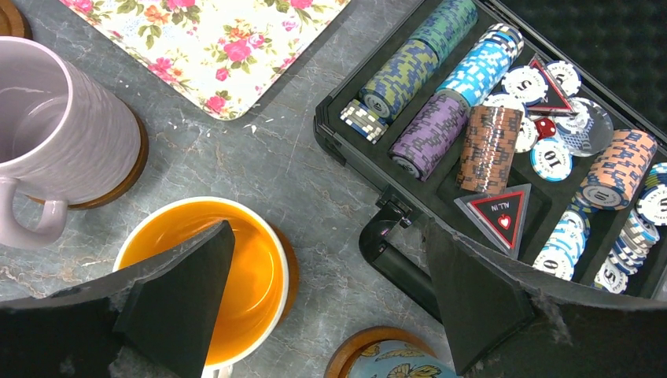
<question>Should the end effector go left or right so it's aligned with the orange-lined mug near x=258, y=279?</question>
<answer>left</answer>
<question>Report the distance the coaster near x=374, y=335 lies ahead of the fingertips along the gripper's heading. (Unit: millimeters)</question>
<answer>7 mm</answer>
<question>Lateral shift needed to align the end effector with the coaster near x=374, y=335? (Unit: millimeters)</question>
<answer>38 mm to the right</answer>
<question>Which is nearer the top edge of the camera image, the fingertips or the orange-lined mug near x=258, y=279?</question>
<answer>the fingertips</answer>
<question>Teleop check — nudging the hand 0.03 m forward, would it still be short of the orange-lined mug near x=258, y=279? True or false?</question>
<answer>true</answer>
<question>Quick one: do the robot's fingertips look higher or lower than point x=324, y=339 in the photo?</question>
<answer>higher</answer>
